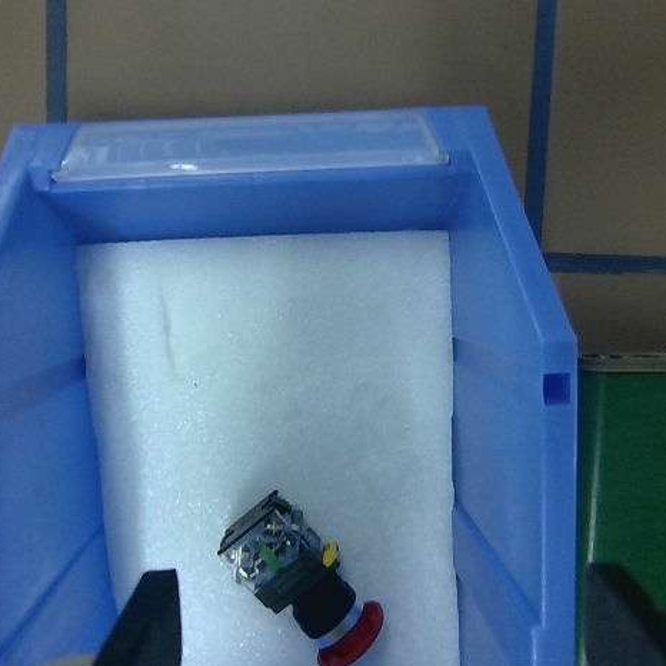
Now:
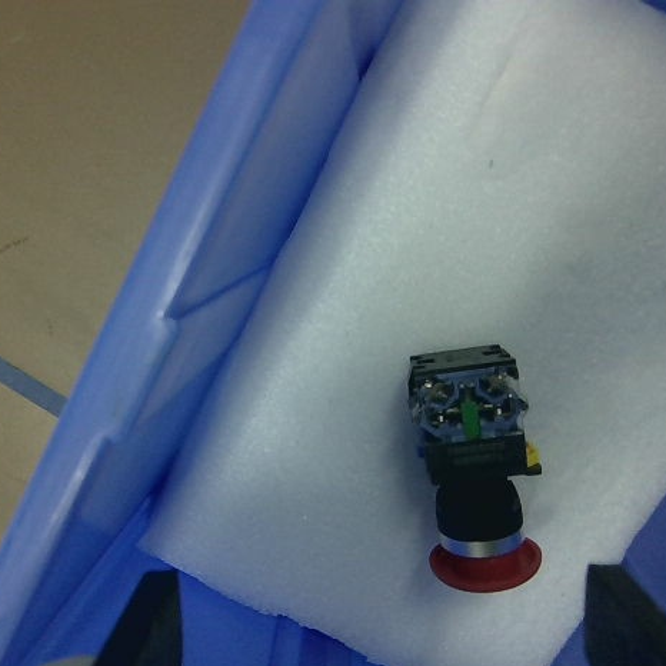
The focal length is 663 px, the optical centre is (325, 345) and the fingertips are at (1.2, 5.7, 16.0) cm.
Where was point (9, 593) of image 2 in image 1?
out of view
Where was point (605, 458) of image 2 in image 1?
[395, 516]
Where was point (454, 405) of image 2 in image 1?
[256, 557]
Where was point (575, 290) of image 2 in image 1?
[301, 427]
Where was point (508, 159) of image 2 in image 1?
[204, 375]
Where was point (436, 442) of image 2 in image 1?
[260, 587]
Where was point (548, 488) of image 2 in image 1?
[372, 558]
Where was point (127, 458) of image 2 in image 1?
out of view
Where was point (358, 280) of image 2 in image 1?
[161, 503]
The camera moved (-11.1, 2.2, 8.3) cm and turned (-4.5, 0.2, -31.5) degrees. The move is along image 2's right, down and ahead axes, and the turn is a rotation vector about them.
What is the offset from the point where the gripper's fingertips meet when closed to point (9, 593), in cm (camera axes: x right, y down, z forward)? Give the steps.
Match in image 1: out of view, so can't triangulate
Estimated depth ≈ 14.9 cm
Right of the camera = (x - centre x) × depth / focal length = (9 - 325) × 14.9 / 663 = -7.1 cm
Down from the camera = (y - centre y) × depth / focal length = (593 - 345) × 14.9 / 663 = 5.6 cm
From the fingertips = (right, down, depth) - fingertips = (-7.1, 5.6, 14.9) - (1.2, 5.7, 16.0) = (-8.3, -0.1, -1.1) cm
Between the fingers? no
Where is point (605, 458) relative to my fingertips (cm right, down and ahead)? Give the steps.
Match in image 1: (395, 516)
Lens distortion: small
With the camera's turn undone = (395, 516) rotated by (4.5, -0.2, 31.5) degrees = (307, 474)
Parallax in x = 307 - 605 = -298 px
Pixels from centre = 307 - 325 = -18 px
Depth = (focal length × move right - pixels from centre × move ahead) / parallax = (663 × (-11.1) - (-18) × 8.3) / (-298) = (-7359.3 - (-149.4)) / (-298) = -7209.9 / (-298) = 24.2 cm
Right of the camera = (x - centre x) × depth / focal length = (605 - 325) × 24.2 / 663 = 10.2 cm
Down from the camera = (y - centre y) × depth / focal length = (458 - 345) × 24.2 / 663 = 4.1 cm
From the fingertips = (right, down, depth) - fingertips = (10.2, 4.1, 24.2) - (1.2, 5.7, 16.0) = (9.0, -1.6, 8.2) cm
Between the fingers? no
